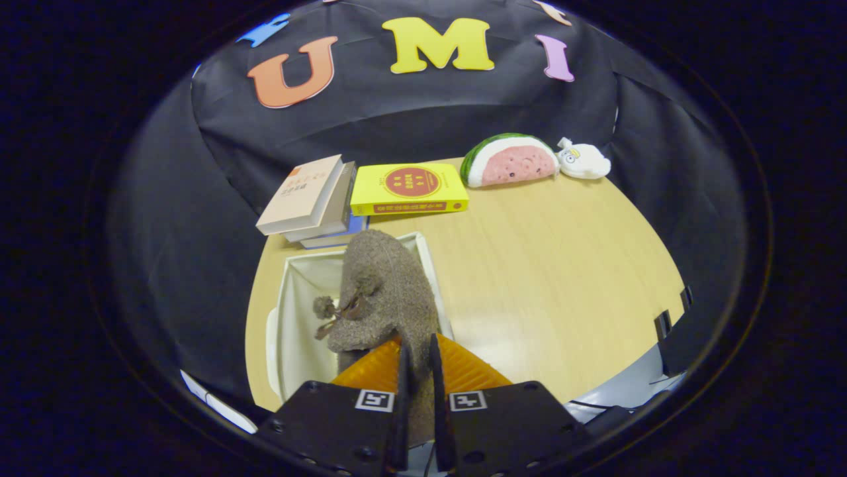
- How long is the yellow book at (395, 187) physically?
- 26.3 cm
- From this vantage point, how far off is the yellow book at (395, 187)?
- 47.1 cm
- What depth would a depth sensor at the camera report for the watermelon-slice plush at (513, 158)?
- 47.7 cm
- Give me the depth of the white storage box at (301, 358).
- 20.8 cm
